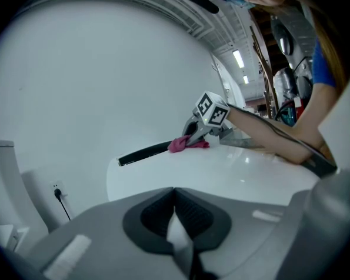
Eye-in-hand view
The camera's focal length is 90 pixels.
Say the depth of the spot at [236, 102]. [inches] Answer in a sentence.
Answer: The distance between the lens and the spot at [236, 102] is 96.8in.
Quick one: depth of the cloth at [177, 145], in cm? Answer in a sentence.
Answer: The cloth at [177, 145] sits 30.4cm from the camera.
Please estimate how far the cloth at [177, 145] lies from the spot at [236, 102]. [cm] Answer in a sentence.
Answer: The straight-line distance between the cloth at [177, 145] and the spot at [236, 102] is 316.9cm.
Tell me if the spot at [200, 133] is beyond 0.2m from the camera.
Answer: Yes
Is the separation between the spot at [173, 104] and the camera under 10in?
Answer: No
